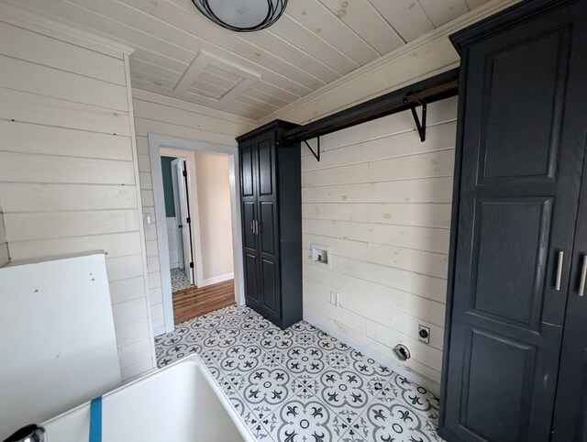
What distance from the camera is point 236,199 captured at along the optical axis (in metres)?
2.91

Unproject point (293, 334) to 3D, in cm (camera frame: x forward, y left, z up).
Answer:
(237, 0, -120)

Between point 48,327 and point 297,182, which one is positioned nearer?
point 48,327

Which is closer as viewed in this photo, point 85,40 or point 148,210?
point 85,40

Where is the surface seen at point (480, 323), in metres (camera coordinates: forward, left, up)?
(1.10, -0.92, -0.50)

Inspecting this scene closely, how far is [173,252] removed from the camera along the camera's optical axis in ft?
15.9

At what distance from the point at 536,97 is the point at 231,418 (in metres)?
1.72

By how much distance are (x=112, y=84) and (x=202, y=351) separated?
2277mm

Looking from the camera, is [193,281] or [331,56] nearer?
[331,56]

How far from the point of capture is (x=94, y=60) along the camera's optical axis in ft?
4.80

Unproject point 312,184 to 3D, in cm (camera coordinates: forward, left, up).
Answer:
(237, -20, 38)

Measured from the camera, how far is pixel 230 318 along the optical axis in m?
2.71

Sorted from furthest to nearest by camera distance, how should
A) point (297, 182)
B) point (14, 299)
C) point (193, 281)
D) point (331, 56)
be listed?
point (193, 281), point (297, 182), point (331, 56), point (14, 299)

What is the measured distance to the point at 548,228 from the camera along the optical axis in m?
0.91

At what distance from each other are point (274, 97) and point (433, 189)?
1.79 metres

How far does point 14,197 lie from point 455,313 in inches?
99.3

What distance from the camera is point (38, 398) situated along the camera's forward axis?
3.51ft

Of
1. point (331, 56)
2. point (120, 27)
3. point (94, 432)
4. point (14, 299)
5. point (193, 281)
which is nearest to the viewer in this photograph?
point (94, 432)

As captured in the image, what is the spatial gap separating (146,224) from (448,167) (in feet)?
8.69

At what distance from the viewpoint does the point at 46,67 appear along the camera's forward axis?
4.37ft

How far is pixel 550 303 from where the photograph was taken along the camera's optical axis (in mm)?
922

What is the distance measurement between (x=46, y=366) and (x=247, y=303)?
2.06 m

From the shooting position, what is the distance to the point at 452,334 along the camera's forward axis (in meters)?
1.20
